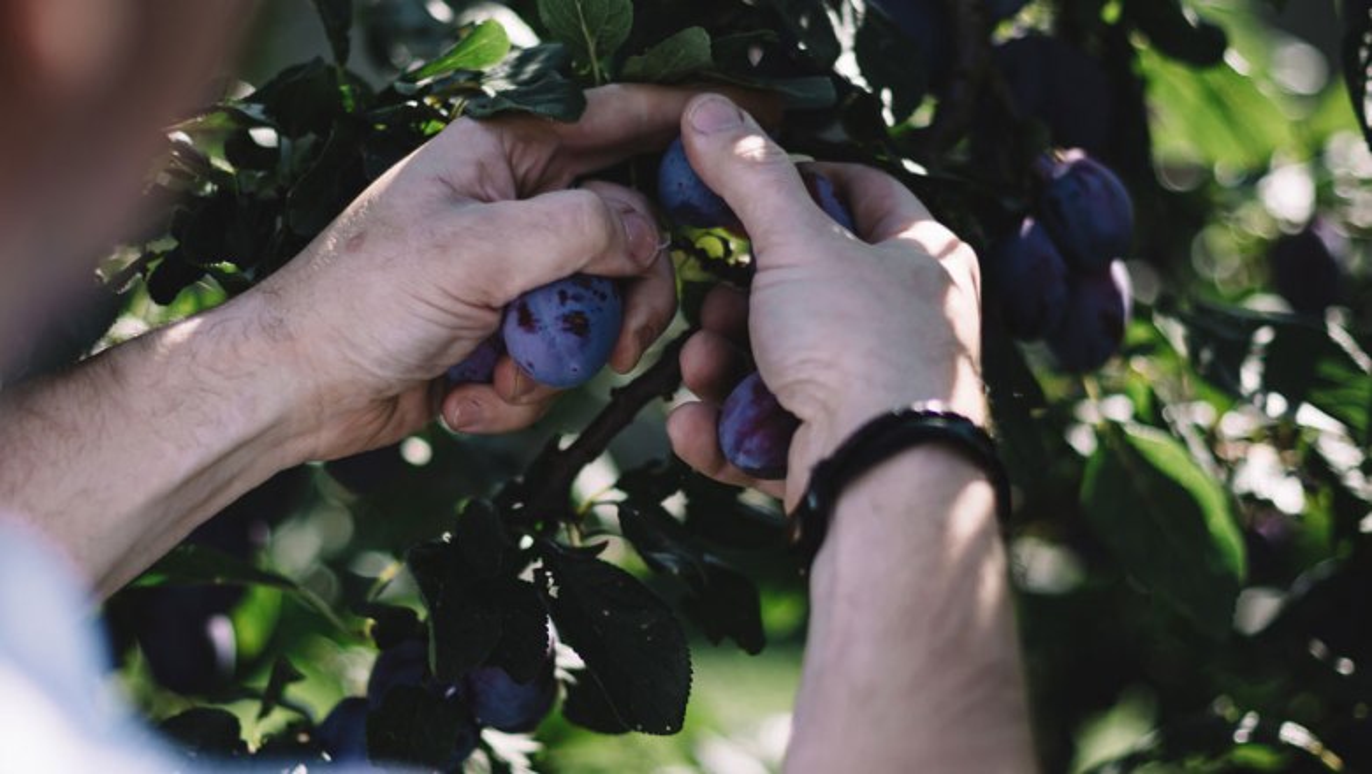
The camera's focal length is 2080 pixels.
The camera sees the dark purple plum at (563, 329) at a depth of sixty-eight centimetres.
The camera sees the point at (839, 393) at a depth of sixty-three centimetres.
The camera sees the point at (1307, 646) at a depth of eighty-six centimetres.
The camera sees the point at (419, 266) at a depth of sixty-eight centimetres.
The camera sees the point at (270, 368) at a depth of seventy centimetres.
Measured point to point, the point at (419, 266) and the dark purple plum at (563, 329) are five centimetres apart.
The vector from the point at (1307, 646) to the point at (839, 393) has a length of thirty-three centimetres.
